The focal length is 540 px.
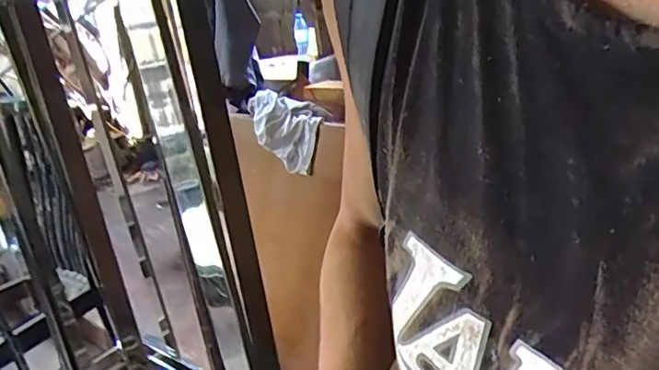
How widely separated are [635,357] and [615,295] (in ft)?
0.07

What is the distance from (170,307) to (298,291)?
557 millimetres

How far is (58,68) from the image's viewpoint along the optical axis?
1.23 meters

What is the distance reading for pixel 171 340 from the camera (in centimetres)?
174.8

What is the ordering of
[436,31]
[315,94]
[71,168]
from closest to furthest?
1. [436,31]
2. [71,168]
3. [315,94]

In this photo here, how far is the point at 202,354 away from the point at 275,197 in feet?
1.89

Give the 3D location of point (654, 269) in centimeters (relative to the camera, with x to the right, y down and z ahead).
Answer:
(10.3, 2.7, 17.2)

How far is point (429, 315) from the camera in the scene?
0.26 meters

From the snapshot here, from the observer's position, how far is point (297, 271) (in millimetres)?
1490

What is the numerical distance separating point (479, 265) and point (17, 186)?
1.80 metres

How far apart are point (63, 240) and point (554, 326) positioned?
1.79m

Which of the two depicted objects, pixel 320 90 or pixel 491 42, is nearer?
pixel 491 42

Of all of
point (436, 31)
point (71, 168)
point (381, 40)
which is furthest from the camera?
point (71, 168)

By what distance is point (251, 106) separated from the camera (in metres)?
1.53

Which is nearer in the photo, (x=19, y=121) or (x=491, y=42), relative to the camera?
(x=491, y=42)

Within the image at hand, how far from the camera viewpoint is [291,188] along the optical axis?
4.922ft

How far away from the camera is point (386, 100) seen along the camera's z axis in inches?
9.88

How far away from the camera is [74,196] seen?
1.20 m

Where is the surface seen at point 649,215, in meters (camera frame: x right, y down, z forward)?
(0.100, 0.010, 0.169)

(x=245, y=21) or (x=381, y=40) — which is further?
(x=245, y=21)

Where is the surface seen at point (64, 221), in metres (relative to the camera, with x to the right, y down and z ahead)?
(-0.867, 0.119, 1.771)

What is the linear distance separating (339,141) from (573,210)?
4.208ft

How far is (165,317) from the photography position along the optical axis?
177.6 cm
